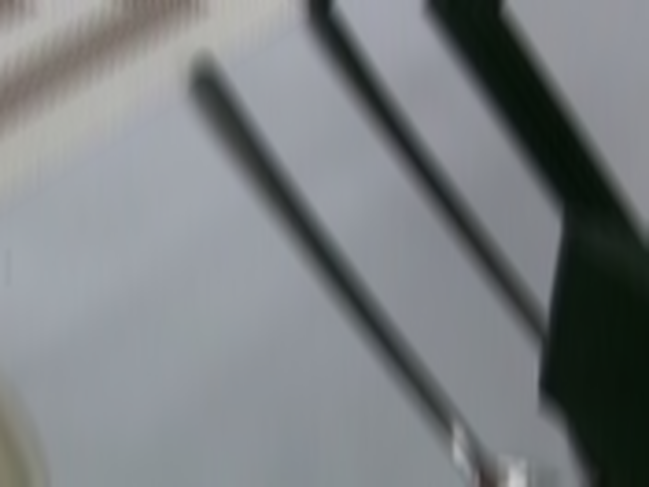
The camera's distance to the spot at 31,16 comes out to 19 centimetres.
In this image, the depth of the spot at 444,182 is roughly 24 centimetres.
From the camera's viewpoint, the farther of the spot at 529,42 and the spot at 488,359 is the spot at 529,42.
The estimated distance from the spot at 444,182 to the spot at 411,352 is 5 centimetres.
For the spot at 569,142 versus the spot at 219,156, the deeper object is the spot at 569,142.
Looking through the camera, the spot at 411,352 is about 23 centimetres away.
